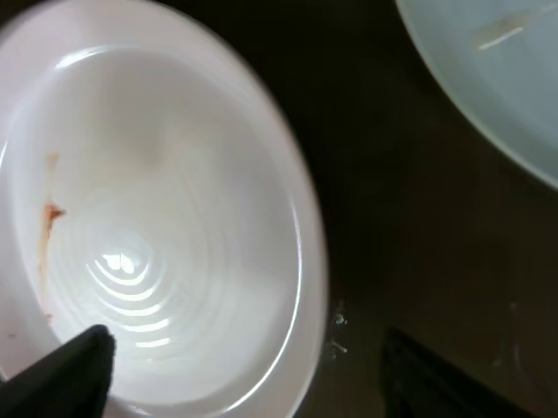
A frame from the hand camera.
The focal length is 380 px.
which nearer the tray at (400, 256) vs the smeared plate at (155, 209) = tray
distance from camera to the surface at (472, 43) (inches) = 4.2
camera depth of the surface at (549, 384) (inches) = 4.6
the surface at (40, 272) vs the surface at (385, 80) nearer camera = surface at (385, 80)
